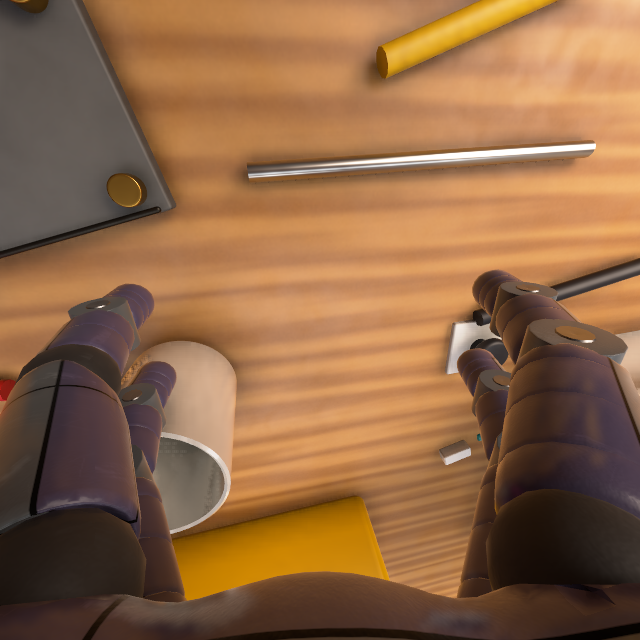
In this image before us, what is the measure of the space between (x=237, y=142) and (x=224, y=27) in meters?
0.055

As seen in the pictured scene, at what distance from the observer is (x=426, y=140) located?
207mm

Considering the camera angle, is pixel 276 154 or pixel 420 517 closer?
pixel 276 154

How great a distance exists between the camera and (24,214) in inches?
6.70

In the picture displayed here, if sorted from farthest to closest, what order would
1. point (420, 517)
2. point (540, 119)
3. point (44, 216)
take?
1. point (420, 517)
2. point (540, 119)
3. point (44, 216)

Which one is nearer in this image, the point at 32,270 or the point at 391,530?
the point at 32,270

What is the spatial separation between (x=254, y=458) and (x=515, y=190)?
349 millimetres

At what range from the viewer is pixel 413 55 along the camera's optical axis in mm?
172

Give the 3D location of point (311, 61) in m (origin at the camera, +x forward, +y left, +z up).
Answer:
(0.176, 0.005, 0.156)

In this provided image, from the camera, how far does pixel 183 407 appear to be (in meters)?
0.171

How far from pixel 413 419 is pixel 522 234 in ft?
0.708

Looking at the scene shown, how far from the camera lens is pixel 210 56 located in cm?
16.6

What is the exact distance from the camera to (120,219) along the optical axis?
0.581ft

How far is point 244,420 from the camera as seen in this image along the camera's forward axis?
28.6 cm

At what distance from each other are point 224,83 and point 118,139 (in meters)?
0.069

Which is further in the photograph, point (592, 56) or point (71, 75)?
point (592, 56)

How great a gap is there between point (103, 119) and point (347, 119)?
0.466ft

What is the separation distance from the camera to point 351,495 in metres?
0.373

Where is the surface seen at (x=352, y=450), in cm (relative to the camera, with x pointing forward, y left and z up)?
(33.6, -3.7, -15.0)

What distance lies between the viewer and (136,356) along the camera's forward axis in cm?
23.6

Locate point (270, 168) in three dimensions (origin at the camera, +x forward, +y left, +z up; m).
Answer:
(0.186, 0.032, 0.097)

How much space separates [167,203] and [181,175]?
0.074 feet

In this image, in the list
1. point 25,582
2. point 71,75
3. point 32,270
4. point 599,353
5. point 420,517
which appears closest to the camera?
point 25,582
